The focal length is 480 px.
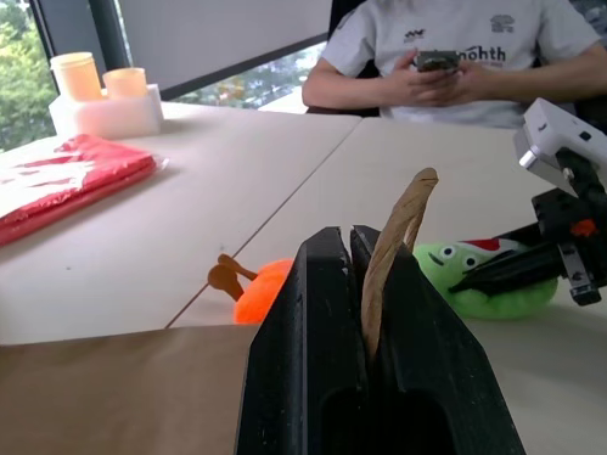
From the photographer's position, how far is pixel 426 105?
2.927 ft

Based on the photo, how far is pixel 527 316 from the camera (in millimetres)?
339

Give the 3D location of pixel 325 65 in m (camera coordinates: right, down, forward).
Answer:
(0.047, -0.348, 1.024)

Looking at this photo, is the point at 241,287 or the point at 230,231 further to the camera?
the point at 230,231

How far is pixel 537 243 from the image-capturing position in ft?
1.031

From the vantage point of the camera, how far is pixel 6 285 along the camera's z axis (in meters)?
0.431

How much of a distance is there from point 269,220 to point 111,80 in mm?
372

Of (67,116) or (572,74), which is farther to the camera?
(572,74)

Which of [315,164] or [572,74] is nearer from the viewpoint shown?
[315,164]

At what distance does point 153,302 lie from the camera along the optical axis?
392 mm

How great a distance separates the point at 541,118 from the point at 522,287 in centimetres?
12.3

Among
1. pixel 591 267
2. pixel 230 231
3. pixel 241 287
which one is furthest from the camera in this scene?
pixel 230 231

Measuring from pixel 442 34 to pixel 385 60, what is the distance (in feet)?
0.399

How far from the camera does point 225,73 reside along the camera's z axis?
1.068 m

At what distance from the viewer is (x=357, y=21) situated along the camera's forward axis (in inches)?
39.64

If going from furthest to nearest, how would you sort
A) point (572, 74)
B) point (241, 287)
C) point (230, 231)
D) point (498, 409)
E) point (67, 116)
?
point (572, 74) > point (67, 116) > point (230, 231) > point (241, 287) > point (498, 409)

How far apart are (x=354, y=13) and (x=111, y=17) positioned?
0.491 meters

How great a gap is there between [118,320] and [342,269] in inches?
13.53

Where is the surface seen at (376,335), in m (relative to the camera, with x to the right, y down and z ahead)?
(0.009, 0.014, 0.063)

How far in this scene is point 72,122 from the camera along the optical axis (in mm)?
689

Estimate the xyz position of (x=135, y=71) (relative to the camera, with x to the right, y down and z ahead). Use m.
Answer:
(-0.246, -0.229, 0.695)

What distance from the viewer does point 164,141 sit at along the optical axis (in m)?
0.724
